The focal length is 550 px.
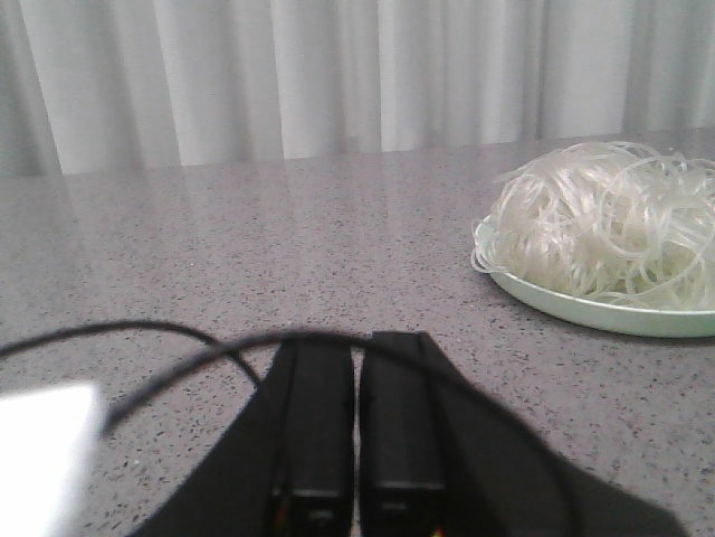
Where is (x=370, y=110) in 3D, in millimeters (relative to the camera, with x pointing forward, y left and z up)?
(713, -15, 173)

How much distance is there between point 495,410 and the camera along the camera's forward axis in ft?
0.27

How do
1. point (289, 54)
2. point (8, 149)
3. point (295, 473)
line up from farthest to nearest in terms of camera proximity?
point (8, 149), point (289, 54), point (295, 473)

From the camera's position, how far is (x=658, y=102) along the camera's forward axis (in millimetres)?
713

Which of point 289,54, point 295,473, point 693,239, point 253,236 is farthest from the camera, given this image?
point 289,54

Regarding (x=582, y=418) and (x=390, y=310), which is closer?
(x=582, y=418)

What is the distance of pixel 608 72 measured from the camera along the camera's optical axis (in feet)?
2.22

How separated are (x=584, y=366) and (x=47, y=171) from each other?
0.73 metres

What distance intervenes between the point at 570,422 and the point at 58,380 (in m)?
0.25

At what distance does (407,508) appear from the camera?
2.99 inches

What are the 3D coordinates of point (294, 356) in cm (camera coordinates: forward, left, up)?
(10.1, 1.2, -2.1)

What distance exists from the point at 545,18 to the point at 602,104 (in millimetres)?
128

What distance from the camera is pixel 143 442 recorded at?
235mm

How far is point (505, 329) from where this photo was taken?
29.4 cm

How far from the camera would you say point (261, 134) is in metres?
0.72

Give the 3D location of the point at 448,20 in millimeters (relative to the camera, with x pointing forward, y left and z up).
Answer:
(682, -111, 276)

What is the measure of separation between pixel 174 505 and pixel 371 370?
4.7 centimetres

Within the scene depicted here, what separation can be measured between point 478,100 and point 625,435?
552mm

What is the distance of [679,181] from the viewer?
275 mm

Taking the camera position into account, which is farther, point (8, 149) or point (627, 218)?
point (8, 149)

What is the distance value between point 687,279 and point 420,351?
0.23 m

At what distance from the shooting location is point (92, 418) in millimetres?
254

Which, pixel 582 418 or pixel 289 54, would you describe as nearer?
pixel 582 418
